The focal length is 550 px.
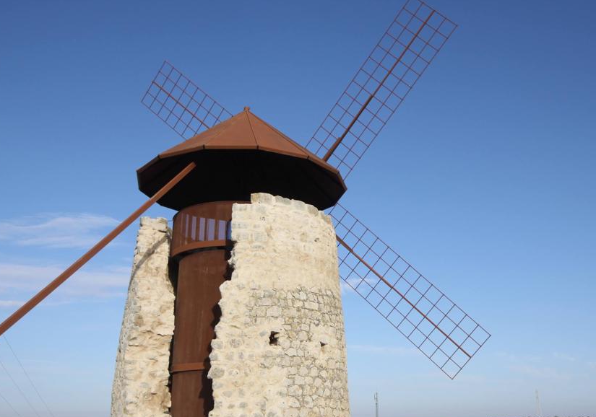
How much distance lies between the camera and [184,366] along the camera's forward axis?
11742 mm

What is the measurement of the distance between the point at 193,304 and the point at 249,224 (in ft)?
7.51

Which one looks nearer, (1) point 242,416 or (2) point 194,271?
(1) point 242,416

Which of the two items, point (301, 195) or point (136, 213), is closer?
point (136, 213)

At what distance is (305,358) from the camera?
11238 millimetres

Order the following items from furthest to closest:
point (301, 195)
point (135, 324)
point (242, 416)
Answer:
point (301, 195), point (135, 324), point (242, 416)

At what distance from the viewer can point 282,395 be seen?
34.8ft

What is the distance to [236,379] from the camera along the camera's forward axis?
10.3 meters

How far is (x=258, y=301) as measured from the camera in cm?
1105

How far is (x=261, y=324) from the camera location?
10883 mm

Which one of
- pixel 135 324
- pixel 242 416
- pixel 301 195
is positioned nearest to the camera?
pixel 242 416

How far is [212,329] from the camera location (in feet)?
38.5

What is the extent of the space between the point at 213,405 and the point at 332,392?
2.54 meters

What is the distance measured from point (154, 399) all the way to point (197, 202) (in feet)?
15.7

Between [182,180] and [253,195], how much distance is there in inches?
98.0

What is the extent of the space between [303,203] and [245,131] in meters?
2.14

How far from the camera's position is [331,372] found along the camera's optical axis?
38.8 feet

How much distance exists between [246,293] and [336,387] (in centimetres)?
304

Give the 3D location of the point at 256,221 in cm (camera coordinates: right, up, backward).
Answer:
(-88, -28, -1156)

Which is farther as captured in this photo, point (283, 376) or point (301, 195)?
point (301, 195)

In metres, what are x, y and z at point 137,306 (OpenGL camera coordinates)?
(-3.59, -2.22, -12.36)

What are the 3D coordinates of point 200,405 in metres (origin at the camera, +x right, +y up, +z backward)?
(-2.02, -4.08, -11.33)

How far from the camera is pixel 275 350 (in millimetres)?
10860
